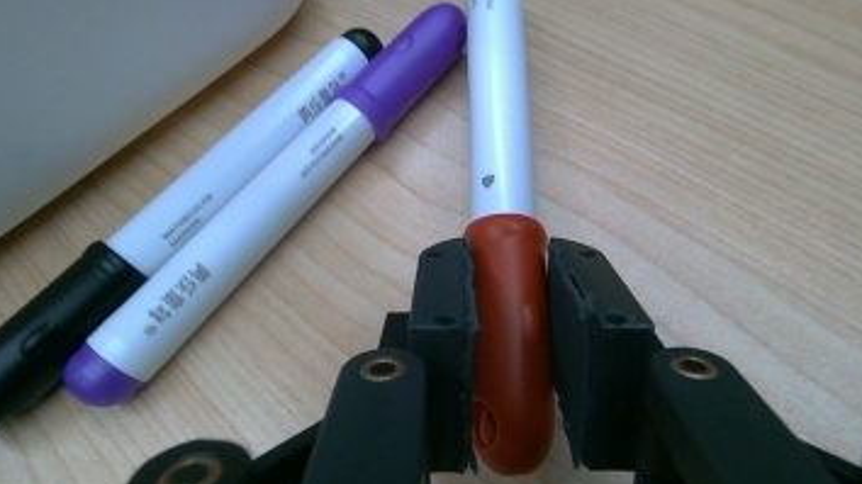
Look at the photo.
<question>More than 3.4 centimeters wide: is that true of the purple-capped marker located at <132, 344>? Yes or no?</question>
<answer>No</answer>
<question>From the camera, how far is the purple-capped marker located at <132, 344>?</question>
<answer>The purple-capped marker located at <132, 344> appears at a camera distance of 11.3 centimeters.</answer>
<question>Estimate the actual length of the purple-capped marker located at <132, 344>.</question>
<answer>End to end, the purple-capped marker located at <132, 344> spans about 13.3 centimeters.</answer>
